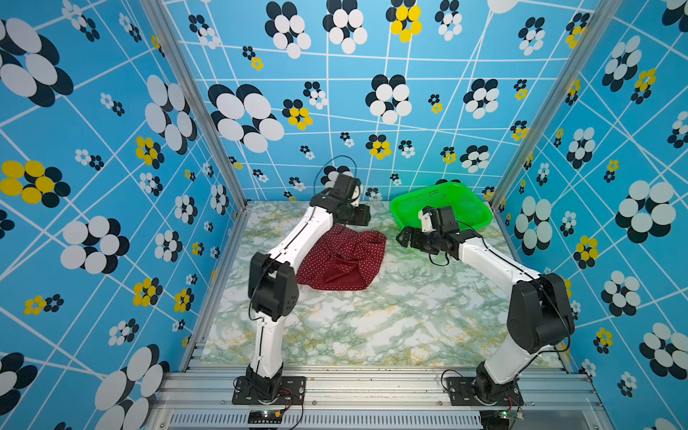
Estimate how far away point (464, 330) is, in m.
0.86
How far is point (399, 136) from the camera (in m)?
1.01
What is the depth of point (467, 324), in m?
0.88
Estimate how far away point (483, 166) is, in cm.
111.9
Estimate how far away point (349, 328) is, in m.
0.87
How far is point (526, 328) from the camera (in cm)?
47.3
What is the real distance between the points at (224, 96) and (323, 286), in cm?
73.9
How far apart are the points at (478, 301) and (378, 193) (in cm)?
61.4
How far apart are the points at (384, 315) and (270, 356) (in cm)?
41.7
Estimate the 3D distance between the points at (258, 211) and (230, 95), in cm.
48.9
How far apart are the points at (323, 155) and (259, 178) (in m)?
0.32
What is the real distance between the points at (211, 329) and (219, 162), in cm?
62.3
